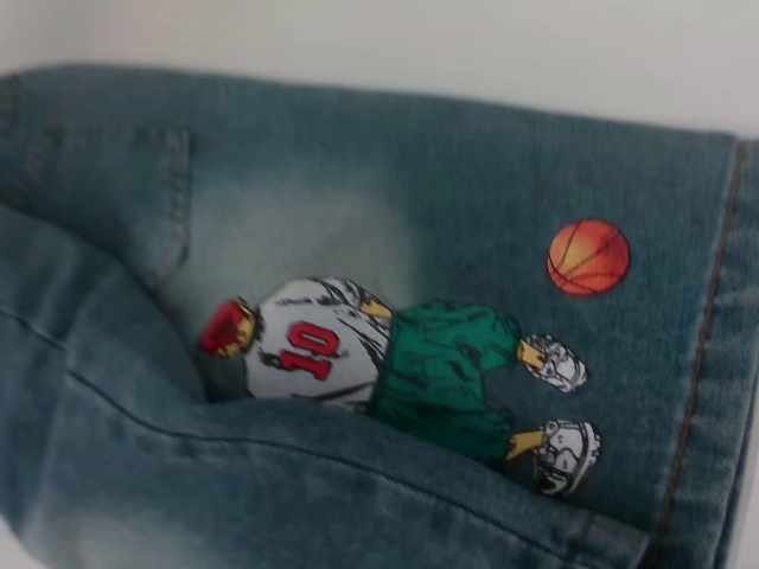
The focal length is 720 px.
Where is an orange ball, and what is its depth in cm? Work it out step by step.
Pixel: (590, 256)
Endpoints: (548, 257), (630, 257)
Apparent span = 630 - 548 = 82 px
Actual span ~ 2.7 cm
Depth = focal length * actual span / apparent span = 720 * 2.7 / 82 = 23.7 cm
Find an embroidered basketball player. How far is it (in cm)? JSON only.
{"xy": [391, 369], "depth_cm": 26.9}
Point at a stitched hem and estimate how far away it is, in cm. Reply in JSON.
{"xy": [712, 357], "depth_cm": 21.9}
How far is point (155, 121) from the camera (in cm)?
37.9
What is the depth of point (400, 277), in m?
0.28
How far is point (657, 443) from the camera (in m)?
0.22
